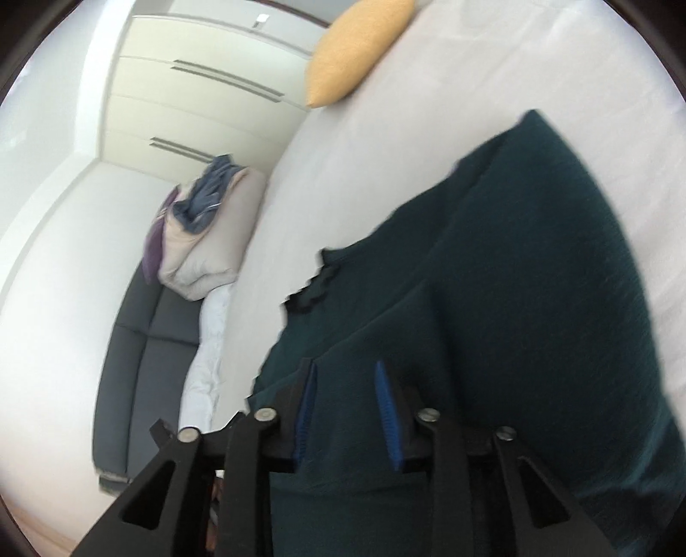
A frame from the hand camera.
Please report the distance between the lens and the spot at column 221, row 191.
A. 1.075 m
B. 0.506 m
A. 1.075 m

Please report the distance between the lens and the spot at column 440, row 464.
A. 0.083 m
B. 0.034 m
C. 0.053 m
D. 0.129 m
C. 0.053 m

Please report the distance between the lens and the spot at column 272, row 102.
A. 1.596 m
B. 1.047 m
A. 1.596 m

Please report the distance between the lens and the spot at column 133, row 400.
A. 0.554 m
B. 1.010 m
B. 1.010 m

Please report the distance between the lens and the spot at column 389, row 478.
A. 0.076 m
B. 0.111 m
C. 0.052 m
B. 0.111 m

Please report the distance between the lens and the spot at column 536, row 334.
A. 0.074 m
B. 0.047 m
A. 0.074 m

